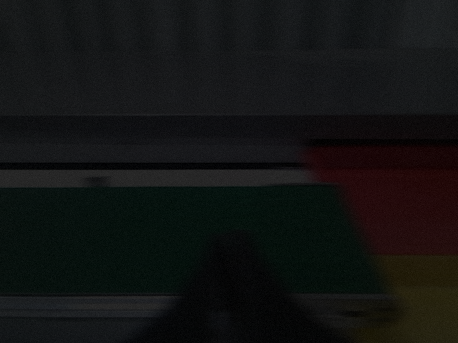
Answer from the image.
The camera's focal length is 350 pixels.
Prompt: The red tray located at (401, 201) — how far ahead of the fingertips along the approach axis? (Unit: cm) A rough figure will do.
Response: 32 cm

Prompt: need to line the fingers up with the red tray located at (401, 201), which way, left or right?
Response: right

